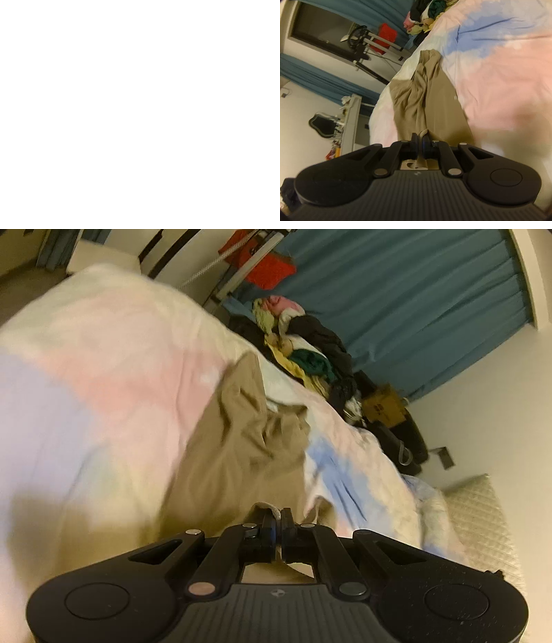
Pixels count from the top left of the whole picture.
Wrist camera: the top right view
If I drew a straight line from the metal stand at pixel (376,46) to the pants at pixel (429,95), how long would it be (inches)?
I get 35.2 in.
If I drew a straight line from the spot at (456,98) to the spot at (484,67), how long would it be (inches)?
I get 4.5 in.
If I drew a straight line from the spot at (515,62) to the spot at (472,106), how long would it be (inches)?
I get 6.1 in.
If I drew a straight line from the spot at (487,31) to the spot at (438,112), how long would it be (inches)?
I get 11.8 in.
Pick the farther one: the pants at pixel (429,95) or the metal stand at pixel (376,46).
The metal stand is farther.
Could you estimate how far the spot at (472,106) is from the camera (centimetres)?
It's roughly 28.6 cm from the lens.
